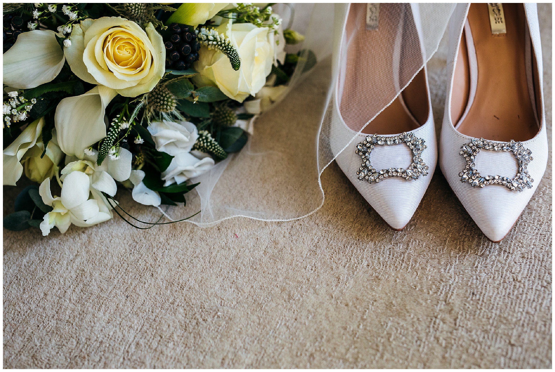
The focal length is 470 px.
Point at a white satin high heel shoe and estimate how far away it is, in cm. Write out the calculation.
Position in the image: (494, 113)
Edge pixels: (494, 3), (494, 241)
Apparent size = 241 - 3 = 238 px
Real size ~ 19.5 cm
Depth = focal length * real size / apparent size = 470 * 19.5 / 238 = 38.5 cm
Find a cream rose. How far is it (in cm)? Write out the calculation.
Position in the image: (117, 54)
Edge pixels: (69, 39), (165, 68)
Apparent size = sqrt((165 - 69)**2 + (68 - 39)**2) = 100 px
Real size ~ 6.7 cm
Depth = focal length * real size / apparent size = 470 * 6.7 / 100 = 31.5 cm
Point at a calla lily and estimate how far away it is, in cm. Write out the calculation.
Position in the image: (82, 120)
Edge pixels: (63, 151), (102, 85)
Apparent size = sqrt((102 - 63)**2 + (151 - 85)**2) = 77 px
Real size ~ 5.4 cm
Depth = focal length * real size / apparent size = 470 * 5.4 / 77 = 33.0 cm
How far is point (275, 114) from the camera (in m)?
0.453
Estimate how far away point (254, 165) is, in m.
0.410
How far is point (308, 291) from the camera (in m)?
0.328
